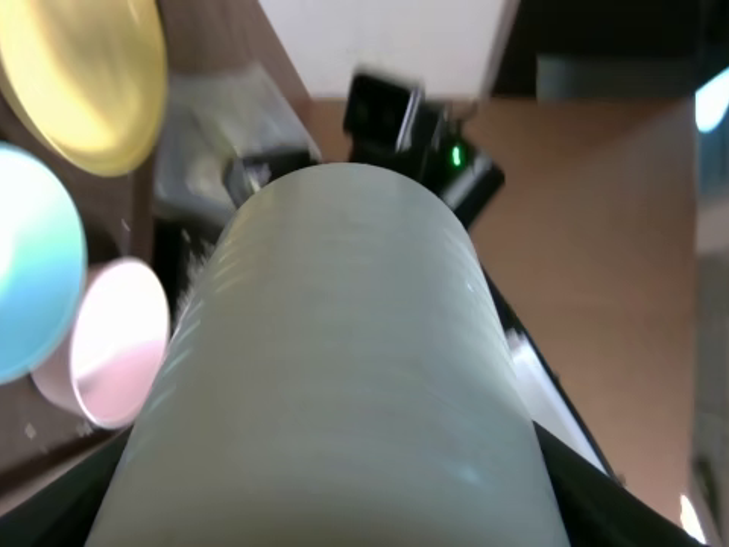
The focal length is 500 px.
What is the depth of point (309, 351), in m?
0.07
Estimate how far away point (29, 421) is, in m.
0.34
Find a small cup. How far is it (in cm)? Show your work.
Position in the image: (94, 379)
Edge pixels: (75, 412), (153, 274)
Apparent size = sqrt((153 - 75)^2 + (412 - 274)^2) = 159 px
True size: about 11.9 cm
Distance = focal length * true size / apparent size = 500 * 11.9 / 159 = 37.4 cm
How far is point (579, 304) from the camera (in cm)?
90.5
